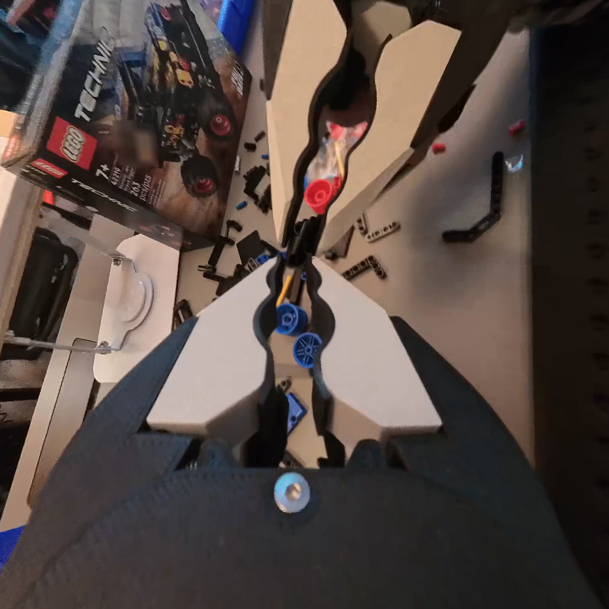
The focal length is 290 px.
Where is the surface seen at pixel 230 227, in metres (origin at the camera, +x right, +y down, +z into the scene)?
(-0.096, -0.100, 0.365)

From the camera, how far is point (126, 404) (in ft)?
0.221

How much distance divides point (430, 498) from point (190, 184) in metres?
0.358

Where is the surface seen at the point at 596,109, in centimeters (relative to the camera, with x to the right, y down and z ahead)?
(19.3, -13.0, 19.4)

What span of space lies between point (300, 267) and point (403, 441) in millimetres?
243

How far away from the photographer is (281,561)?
44 mm

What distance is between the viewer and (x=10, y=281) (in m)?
0.263

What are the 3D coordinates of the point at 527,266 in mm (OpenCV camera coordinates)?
(159, -29, 214)

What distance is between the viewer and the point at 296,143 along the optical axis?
125 mm

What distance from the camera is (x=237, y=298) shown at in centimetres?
10.2

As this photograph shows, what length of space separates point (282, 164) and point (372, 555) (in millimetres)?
132

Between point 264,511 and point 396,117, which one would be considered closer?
point 264,511

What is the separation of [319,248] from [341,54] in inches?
3.13

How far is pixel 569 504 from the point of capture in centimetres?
17.0

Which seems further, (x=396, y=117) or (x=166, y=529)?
(x=396, y=117)

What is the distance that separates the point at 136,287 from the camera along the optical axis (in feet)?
1.360

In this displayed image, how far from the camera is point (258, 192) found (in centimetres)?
35.2

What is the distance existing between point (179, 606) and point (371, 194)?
5.32 inches

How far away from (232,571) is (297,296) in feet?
0.828

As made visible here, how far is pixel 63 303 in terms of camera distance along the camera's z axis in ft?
3.988
